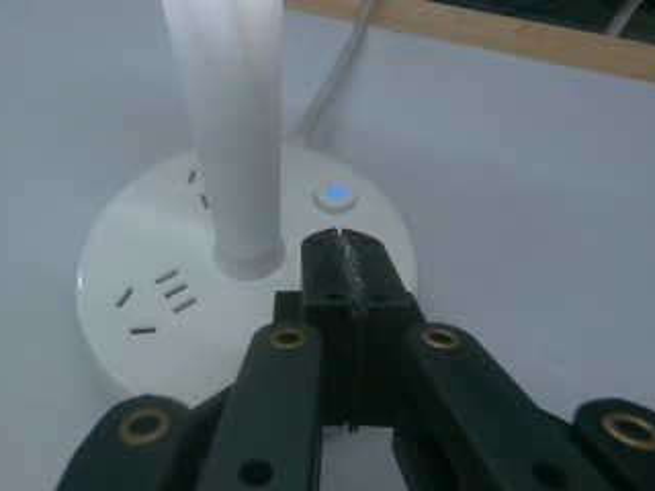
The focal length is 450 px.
Q1. Estimate how far from the lens point (416, 156) is. Reply in plain English.
A1. I'd estimate 235 mm.

Q2. Do you see a small button anywhere?
A2. yes

Q3. Okay, point (549, 170) versus point (533, 37): which one's closer to the camera? Reply in plain English.
A3. Looks like point (549, 170).

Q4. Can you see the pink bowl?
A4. no

